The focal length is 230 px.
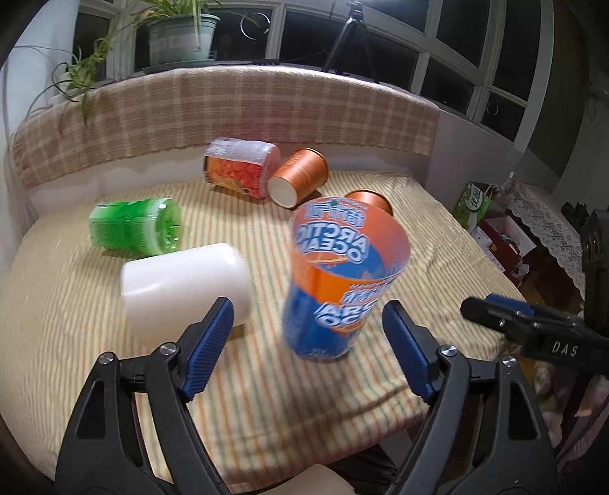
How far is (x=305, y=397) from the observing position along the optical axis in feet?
0.528

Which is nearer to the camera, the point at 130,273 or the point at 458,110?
the point at 130,273

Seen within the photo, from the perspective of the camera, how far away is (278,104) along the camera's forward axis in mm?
336

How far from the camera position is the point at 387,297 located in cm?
25.0

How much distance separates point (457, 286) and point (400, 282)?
0.310ft

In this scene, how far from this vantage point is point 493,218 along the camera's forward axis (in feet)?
2.092

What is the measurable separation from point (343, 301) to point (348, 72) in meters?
1.301

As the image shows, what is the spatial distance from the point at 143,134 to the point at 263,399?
39.7cm

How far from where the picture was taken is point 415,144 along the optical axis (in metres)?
0.468

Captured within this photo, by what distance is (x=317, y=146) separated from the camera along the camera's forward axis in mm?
416

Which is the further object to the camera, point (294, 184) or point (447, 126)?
point (447, 126)

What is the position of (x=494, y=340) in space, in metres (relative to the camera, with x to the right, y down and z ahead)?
(0.241, 0.126, 0.206)

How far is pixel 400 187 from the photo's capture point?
0.444 metres

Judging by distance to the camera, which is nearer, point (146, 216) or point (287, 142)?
point (146, 216)

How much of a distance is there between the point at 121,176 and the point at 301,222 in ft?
1.280

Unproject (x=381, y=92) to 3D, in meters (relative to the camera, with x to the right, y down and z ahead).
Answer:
(0.146, -0.287, 0.368)

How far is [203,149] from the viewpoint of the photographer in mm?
349

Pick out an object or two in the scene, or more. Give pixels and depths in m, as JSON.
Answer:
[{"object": "striped tabletop", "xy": [267, 399], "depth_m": 0.155}, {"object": "white plastic cup", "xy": [182, 286], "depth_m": 0.147}]
